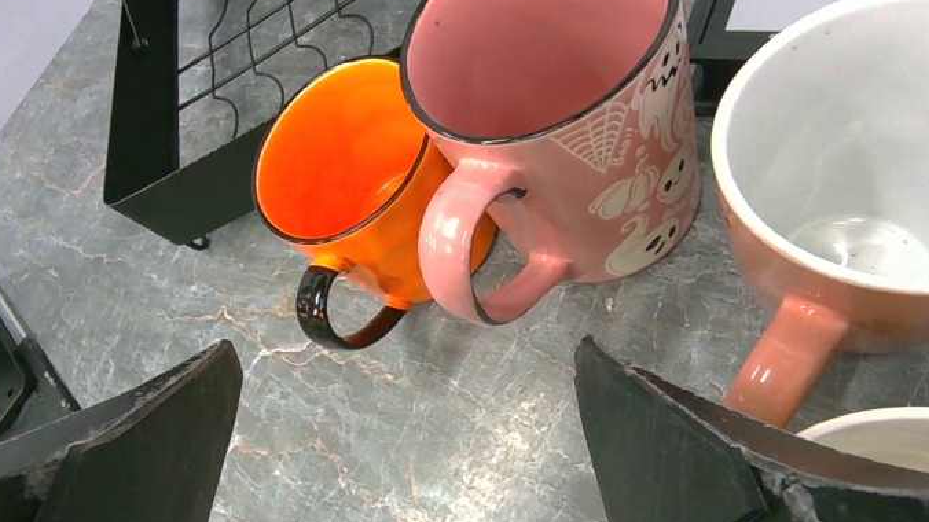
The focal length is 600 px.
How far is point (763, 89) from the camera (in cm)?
15.9
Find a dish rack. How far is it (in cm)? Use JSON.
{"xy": [238, 24], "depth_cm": 44.0}
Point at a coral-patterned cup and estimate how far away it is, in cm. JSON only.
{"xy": [546, 59], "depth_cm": 23.3}
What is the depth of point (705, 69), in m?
0.24
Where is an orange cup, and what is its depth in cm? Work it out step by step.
Pixel: (352, 175)
Opposite edges: (314, 80), (401, 316)
Apparent span = √((401 − 314)² + (316 − 80)²) = 252 px
Physical span ≈ 11.5 cm
Distance from the camera = focal length × physical span / apparent span = 600 × 11.5 / 252 = 27.4 cm
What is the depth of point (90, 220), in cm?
46.8
